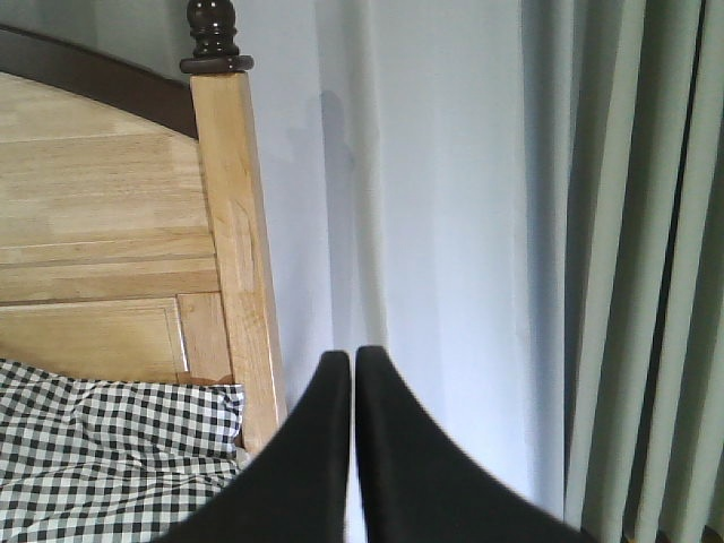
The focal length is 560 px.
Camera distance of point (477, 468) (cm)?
7.4 cm, roughly.
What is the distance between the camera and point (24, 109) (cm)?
Its depth is about 72.1 cm.
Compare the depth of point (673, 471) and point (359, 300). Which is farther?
Probably point (673, 471).
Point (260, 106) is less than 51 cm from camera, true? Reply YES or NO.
NO
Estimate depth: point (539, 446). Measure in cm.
Maybe 105.7 cm.
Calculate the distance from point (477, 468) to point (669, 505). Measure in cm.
~134.4 cm
